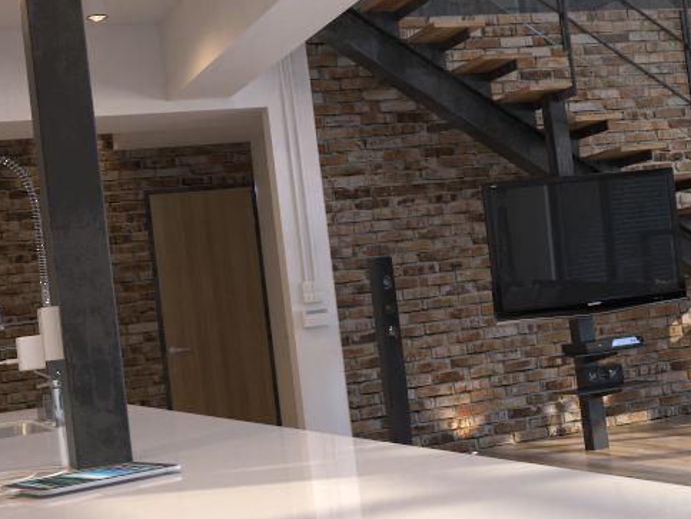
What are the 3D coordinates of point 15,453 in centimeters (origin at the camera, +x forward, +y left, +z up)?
(279, 72, -43)

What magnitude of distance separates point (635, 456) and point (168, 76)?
327 cm

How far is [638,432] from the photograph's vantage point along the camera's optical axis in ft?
24.8

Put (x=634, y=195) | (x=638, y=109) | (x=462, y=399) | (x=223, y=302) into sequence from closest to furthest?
(x=634, y=195) → (x=462, y=399) → (x=638, y=109) → (x=223, y=302)

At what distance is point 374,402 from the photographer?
743cm

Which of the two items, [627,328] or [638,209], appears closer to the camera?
[638,209]

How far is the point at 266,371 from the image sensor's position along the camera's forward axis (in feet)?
29.7

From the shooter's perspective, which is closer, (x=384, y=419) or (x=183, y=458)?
(x=183, y=458)

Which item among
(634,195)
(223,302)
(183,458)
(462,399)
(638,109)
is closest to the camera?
(183,458)

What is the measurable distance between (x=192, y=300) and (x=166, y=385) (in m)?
0.61

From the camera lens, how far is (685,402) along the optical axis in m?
8.17

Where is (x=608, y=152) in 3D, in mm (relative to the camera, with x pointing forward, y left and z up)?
(7222, -1504, 613)

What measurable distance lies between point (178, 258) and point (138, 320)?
52cm

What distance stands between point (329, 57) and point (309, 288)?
1.38 metres

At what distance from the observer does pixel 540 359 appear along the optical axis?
25.7ft

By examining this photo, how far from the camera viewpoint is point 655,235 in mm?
7074

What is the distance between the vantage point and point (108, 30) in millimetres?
7067

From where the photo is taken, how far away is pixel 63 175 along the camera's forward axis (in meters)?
2.29

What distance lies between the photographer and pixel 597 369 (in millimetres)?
6917

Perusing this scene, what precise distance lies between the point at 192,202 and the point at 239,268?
22.5 inches

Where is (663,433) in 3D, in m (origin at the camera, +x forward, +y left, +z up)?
(7.35, -1.84, -1.01)

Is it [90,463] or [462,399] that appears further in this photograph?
[462,399]

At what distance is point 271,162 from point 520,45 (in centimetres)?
181
